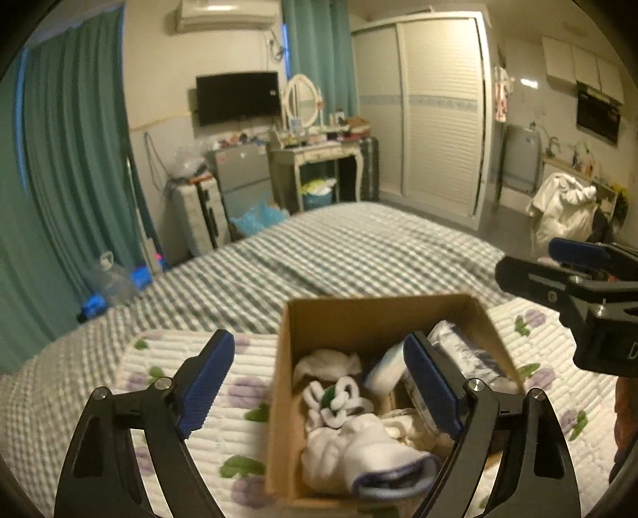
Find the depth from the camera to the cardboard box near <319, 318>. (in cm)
About 24.7 centimetres.
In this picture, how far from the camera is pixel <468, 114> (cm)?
Pixel <468, 114> sits about 143.9 centimetres away.
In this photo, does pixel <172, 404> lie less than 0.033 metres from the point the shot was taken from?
No
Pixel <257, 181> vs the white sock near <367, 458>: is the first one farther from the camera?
Yes
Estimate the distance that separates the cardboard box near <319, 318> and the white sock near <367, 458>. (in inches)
Somewhere around 5.8 inches.
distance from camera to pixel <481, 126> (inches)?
The depth is 55.3 inches.
